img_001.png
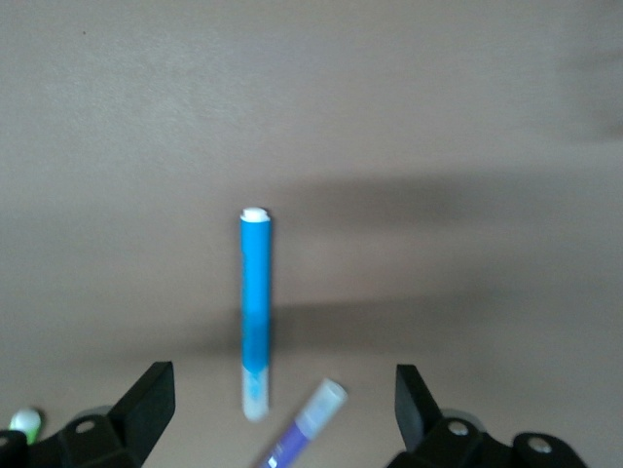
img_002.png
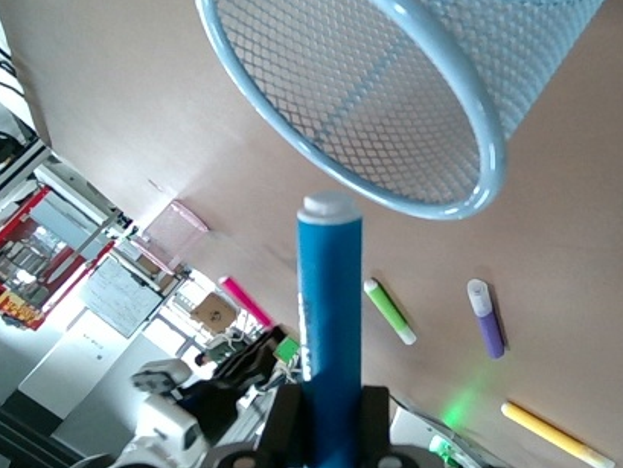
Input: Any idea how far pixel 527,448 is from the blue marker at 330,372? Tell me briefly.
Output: Taking depth into account, pixel 527,448 and the blue marker at 330,372 are 78.8 cm apart.
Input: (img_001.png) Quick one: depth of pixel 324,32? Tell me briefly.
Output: Pixel 324,32 lies at roughly 19.7 cm from the camera.
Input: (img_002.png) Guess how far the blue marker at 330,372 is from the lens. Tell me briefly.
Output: The blue marker at 330,372 appears at a camera distance of 14.5 cm.
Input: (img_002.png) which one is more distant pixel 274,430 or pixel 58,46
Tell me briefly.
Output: Of pixel 274,430 and pixel 58,46, the camera is farther from pixel 58,46.
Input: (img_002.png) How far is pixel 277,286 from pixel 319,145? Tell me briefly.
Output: The direct distance between pixel 277,286 and pixel 319,145 works out to 87.2 cm.
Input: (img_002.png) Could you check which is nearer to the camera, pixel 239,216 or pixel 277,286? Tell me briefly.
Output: From the camera's viewpoint, the closer of pixel 239,216 and pixel 277,286 is pixel 239,216.
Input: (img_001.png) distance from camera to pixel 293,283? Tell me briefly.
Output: The z-distance from the camera to pixel 293,283 is 22.8 cm.
